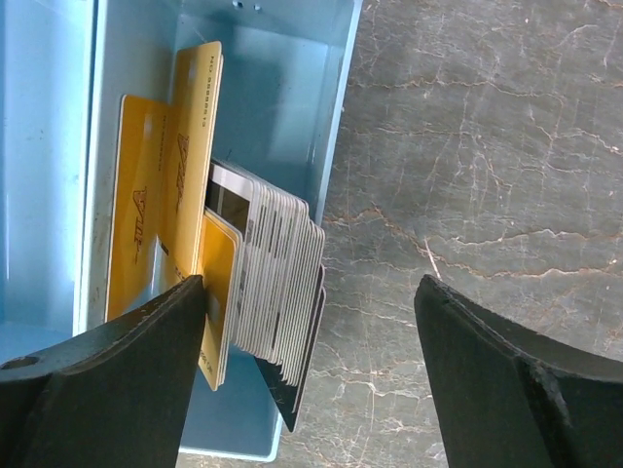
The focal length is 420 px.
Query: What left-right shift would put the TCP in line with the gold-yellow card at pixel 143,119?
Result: To be in line with the gold-yellow card at pixel 143,119, the fingertips should slide 62 mm left.
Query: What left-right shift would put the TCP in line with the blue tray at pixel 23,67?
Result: To be in line with the blue tray at pixel 23,67, the fingertips should slide 129 mm left.
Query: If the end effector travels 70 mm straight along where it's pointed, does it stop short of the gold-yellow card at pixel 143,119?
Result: no
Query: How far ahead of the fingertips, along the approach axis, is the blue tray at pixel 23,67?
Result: Along the tool axis, the blue tray at pixel 23,67 sits beyond the tool tip by 94 mm.
